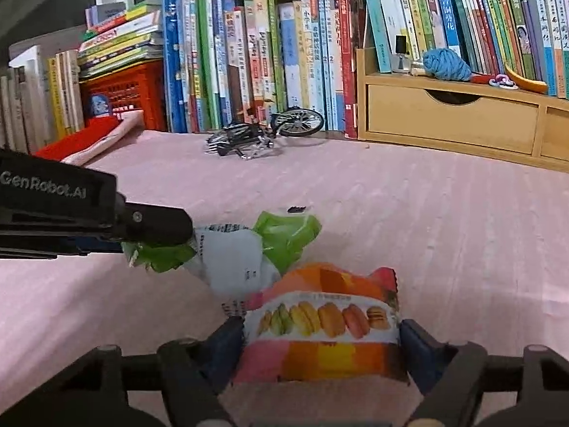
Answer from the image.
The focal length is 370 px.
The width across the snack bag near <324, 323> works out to 5 cm.
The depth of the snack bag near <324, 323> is 12 cm.
